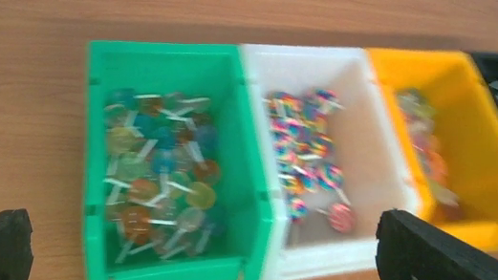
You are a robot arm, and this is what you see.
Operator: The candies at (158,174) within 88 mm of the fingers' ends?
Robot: no
